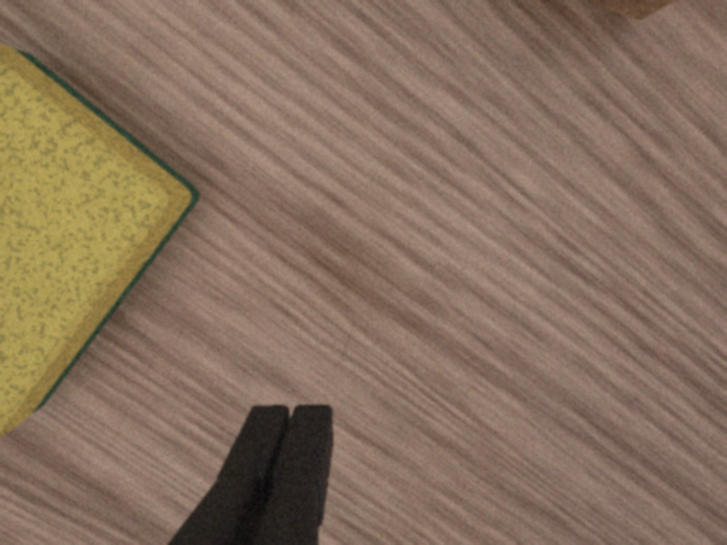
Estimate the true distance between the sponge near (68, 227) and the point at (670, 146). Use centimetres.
17.4 cm.

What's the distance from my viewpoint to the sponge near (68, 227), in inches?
4.6 in.

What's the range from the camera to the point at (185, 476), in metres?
0.163 m.

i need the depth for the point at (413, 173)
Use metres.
0.137 m.

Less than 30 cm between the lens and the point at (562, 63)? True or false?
True.

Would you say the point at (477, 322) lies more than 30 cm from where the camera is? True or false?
False.

